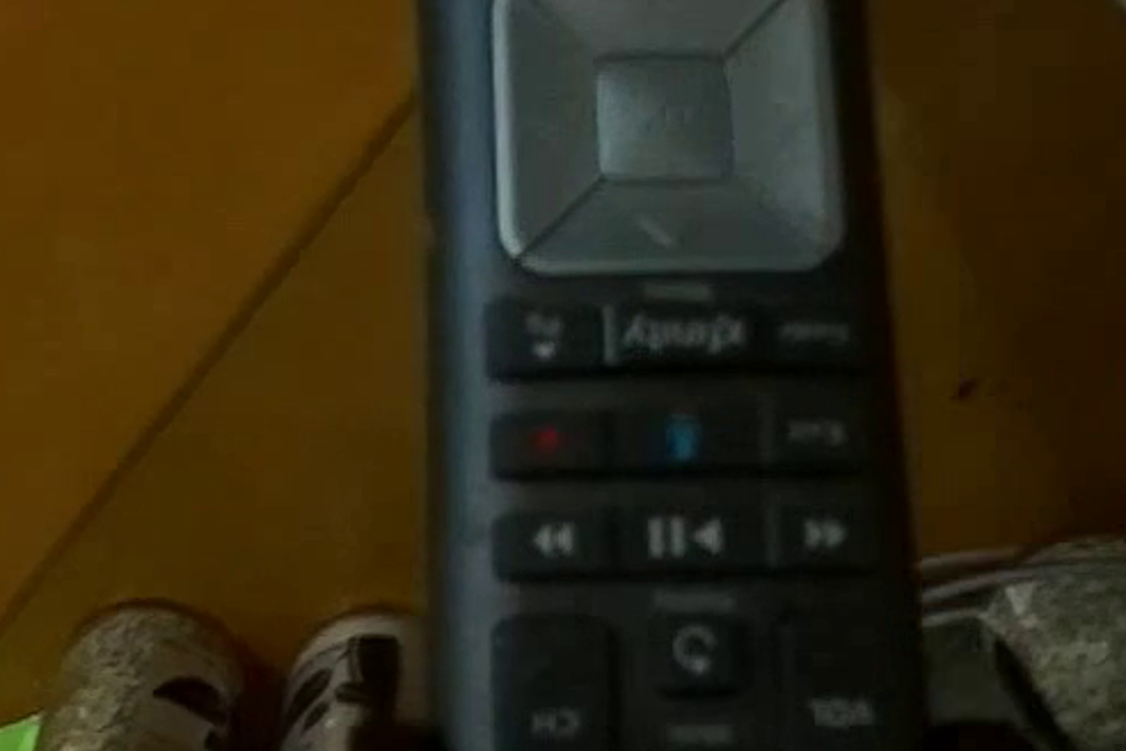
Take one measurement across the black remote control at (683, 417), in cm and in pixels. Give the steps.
Real size ≈ 4.5 cm
Endpoints: (432, 430), (896, 406)
Size in the image = √((896 - 432)² + (430 - 406)²) = 465 px
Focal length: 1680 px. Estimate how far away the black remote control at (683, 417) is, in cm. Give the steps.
Distance from the camera = focal length × real size / size in the image = 1680 × 4.5 / 465 = 16.3 cm
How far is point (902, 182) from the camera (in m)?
0.340
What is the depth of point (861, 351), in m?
0.163
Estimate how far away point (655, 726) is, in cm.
15.7
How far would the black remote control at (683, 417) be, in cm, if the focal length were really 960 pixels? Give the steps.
Distance from the camera = focal length × real size / size in the image = 960 × 4.5 / 465 = 9.3 cm
